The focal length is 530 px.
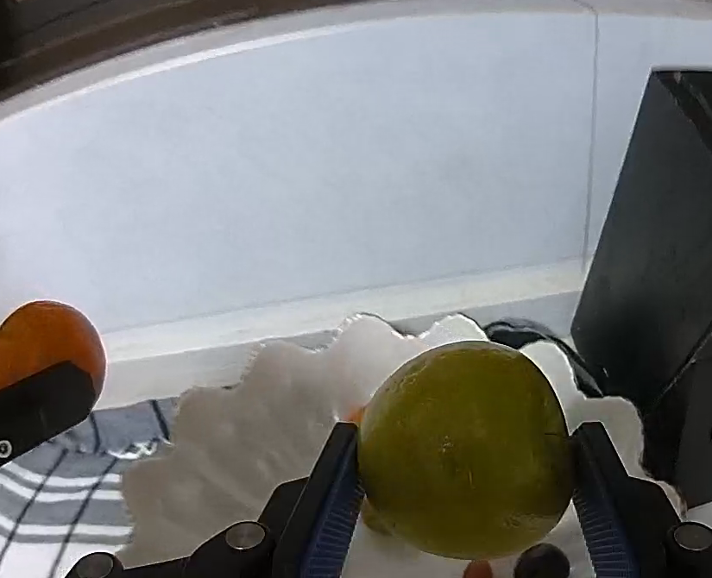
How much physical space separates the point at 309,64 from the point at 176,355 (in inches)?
9.31

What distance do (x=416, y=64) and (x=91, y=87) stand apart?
8.26 inches

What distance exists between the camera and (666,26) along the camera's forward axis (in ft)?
0.895

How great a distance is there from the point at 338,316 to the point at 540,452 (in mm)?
299

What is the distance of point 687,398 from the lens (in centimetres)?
20.9

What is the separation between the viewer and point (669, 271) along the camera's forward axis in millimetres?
206

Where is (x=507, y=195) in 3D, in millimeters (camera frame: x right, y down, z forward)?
(102, -64, 348)

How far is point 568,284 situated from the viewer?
37.7 cm

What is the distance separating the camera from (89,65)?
34.5 centimetres

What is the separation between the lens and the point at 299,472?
0.323 metres

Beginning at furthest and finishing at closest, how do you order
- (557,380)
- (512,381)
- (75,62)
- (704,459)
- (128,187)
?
(75,62), (128,187), (557,380), (704,459), (512,381)

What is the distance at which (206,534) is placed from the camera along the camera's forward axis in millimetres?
279

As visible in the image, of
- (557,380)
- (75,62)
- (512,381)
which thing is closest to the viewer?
(512,381)

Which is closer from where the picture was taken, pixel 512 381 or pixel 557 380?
pixel 512 381

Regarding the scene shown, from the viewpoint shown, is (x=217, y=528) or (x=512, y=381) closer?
(x=512, y=381)

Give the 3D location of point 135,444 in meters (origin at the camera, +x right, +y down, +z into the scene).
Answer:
(-0.175, 0.117, 0.376)

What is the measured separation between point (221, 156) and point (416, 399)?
0.878 feet

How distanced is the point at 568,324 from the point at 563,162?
127 millimetres

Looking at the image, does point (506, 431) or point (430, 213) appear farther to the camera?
point (430, 213)

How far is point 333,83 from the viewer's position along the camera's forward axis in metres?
0.303

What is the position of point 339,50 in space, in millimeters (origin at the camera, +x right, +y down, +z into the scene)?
(-14, -139, 292)

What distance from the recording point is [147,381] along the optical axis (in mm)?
407

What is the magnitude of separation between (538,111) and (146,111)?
251 mm
